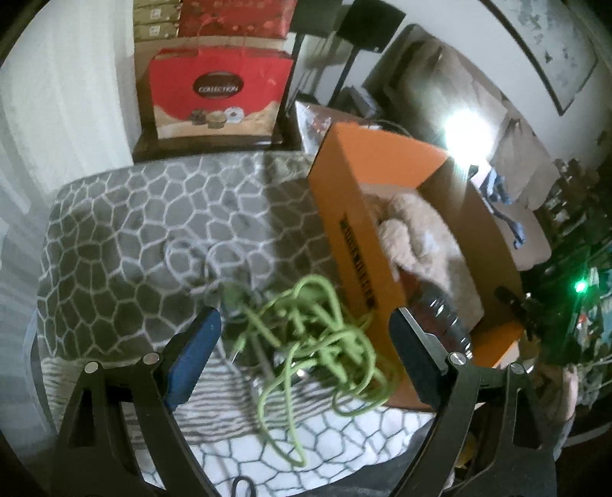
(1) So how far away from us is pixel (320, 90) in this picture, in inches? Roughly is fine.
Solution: 36
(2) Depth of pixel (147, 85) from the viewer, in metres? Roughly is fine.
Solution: 0.40
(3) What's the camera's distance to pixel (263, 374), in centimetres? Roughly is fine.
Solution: 18
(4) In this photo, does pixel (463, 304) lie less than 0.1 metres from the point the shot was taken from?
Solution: no
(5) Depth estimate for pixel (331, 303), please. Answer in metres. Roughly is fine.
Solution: 0.17
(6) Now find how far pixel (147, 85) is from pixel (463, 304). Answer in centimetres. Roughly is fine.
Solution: 79
